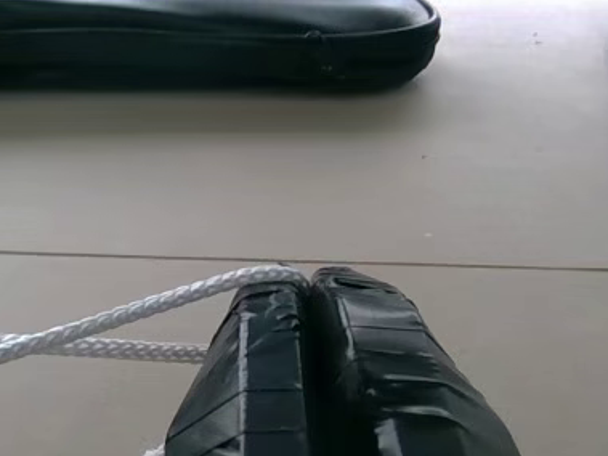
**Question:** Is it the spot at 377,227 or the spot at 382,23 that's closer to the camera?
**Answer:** The spot at 377,227 is nearer.

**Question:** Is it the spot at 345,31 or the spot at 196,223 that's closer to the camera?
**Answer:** The spot at 196,223 is nearer.

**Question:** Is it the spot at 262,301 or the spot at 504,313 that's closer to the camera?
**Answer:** The spot at 262,301 is nearer.

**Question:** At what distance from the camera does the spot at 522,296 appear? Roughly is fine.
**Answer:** Maybe 8 in.

